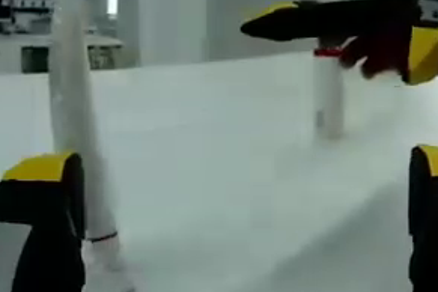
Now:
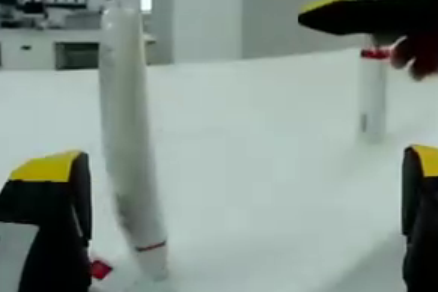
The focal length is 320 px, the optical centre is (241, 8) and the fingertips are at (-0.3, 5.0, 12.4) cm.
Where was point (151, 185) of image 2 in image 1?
[103, 180]
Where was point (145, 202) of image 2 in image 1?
[97, 196]
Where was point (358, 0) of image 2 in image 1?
[304, 6]
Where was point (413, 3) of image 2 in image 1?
[359, 5]
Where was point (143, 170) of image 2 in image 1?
[95, 166]
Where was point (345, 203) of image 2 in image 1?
[299, 197]
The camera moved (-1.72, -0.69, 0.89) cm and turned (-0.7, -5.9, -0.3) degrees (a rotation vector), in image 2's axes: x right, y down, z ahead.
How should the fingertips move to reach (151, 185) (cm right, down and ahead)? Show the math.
In image 1: (103, 180)
Lens distortion: too large to triangulate
Depth ≈ 16.0 cm
Right of the camera ≈ -5.2 cm
Down from the camera ≈ 10.3 cm
Offset = (right, down, depth) - fingertips = (-5.2, 10.3, 16.0) - (-0.3, 5.0, 12.4) = (-4.9, 5.3, 3.6) cm
Is that point where the fingertips would close? no
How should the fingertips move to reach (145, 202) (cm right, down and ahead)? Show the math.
In image 1: (97, 196)
Lens distortion: too large to triangulate
Depth ≈ 15.6 cm
Right of the camera ≈ -5.6 cm
Down from the camera ≈ 11.3 cm
Offset = (right, down, depth) - fingertips = (-5.6, 11.3, 15.6) - (-0.3, 5.0, 12.4) = (-5.3, 6.3, 3.2) cm
Is that point where the fingertips would close? no
